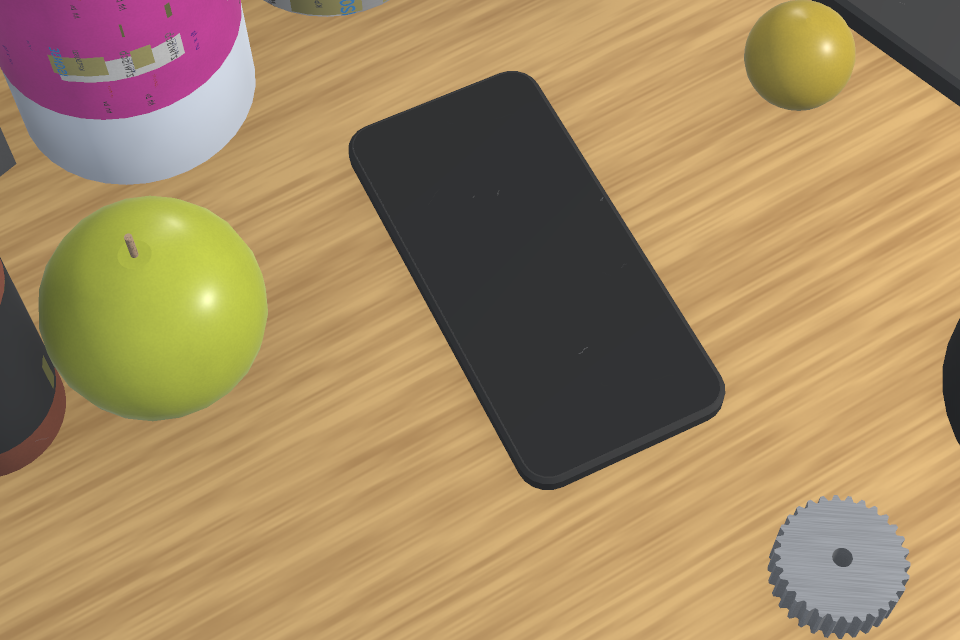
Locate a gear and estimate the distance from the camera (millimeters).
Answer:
(838, 566), 514 millimeters

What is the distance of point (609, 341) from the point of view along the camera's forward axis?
561mm

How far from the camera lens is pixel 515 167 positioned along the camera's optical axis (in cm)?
59.6

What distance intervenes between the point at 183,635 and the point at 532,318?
15.5 cm

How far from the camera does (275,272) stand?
1.919 ft

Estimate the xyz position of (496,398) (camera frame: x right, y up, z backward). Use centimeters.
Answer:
(0.5, -2.6, -55.1)

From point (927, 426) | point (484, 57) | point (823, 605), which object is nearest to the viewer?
point (823, 605)

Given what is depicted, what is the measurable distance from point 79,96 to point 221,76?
0.169ft

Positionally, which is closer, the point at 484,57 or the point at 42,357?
the point at 42,357

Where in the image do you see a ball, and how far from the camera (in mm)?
(799, 55), 585 mm

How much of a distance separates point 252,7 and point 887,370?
0.906 ft

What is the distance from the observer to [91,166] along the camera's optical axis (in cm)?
59.6

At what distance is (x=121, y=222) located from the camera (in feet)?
1.700

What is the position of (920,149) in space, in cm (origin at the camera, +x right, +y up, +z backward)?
(16.1, 6.2, -60.8)

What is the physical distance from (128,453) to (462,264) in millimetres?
130

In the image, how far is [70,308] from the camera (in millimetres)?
510

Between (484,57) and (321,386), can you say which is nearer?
(321,386)

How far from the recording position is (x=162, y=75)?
557 mm

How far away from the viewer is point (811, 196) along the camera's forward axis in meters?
0.598
